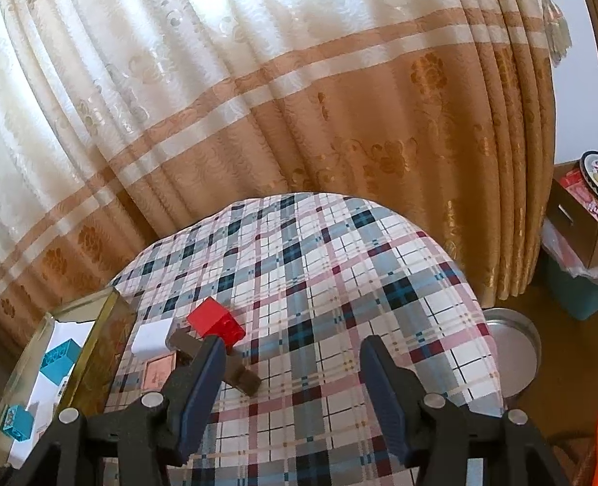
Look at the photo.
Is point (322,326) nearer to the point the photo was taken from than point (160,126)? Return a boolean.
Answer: True
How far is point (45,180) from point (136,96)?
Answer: 29.4 centimeters
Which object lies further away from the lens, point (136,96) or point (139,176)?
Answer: Point (139,176)
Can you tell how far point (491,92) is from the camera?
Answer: 40.7 centimeters
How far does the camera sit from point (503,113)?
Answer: 42.2 centimeters
